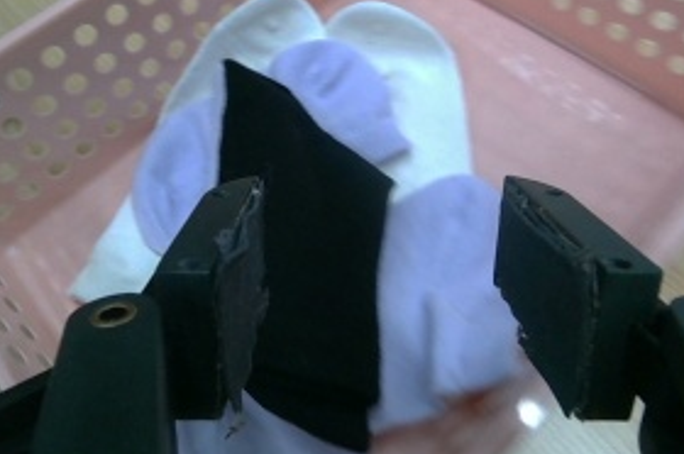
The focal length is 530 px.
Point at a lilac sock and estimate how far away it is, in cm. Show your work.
Position in the image: (335, 84)
Edges: (296, 47), (404, 150)
Size in the image = √((404 − 296)² + (150 − 47)²) = 149 px
True size ≈ 7.3 cm
Distance = focal length × true size ÷ size in the image = 530 × 7.3 ÷ 149 = 26.0 cm
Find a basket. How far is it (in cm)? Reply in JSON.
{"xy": [636, 72], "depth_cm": 24.2}
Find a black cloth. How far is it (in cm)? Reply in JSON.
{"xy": [313, 384], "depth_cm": 15.7}
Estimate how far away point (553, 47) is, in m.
0.27
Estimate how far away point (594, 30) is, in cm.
24.7
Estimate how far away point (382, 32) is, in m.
0.26
